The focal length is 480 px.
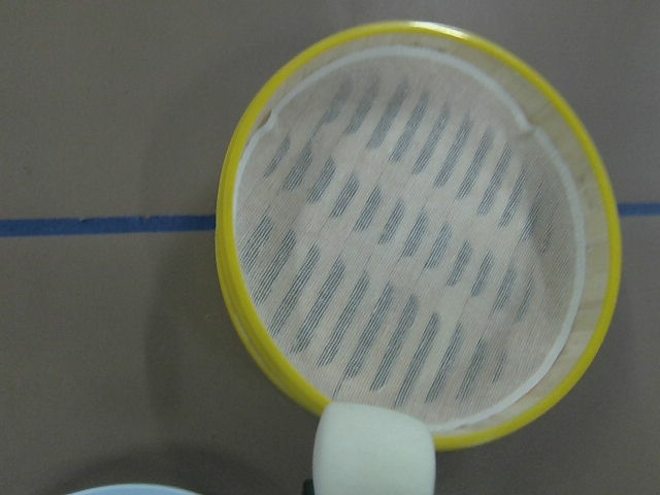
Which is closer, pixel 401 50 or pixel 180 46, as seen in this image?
pixel 401 50

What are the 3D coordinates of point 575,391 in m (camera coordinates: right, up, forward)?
(0.160, -0.092, 0.310)

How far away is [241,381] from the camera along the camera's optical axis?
0.873 feet

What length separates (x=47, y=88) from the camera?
278mm

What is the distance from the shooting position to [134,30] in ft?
0.973

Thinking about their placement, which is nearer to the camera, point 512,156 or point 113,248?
point 113,248

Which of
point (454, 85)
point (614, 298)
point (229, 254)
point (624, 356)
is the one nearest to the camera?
point (229, 254)

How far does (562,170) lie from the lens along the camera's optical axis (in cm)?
29.2

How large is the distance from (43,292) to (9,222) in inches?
1.70

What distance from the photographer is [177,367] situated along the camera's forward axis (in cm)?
26.0

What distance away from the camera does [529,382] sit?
0.860 feet

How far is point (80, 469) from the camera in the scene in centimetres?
24.0

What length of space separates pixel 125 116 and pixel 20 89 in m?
0.059

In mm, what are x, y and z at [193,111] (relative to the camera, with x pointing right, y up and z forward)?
(-84, 84, 293)

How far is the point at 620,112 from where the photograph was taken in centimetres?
37.0

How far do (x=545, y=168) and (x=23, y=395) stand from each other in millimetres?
320

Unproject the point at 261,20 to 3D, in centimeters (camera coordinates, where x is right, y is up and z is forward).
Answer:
(-4.5, 15.2, 31.7)

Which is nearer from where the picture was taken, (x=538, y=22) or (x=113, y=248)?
(x=113, y=248)

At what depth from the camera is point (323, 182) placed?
27.2cm

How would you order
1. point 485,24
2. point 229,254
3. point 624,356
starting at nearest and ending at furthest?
point 229,254 → point 624,356 → point 485,24

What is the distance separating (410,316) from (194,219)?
137 millimetres

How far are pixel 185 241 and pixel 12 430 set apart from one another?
0.127m

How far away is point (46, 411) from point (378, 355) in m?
0.173
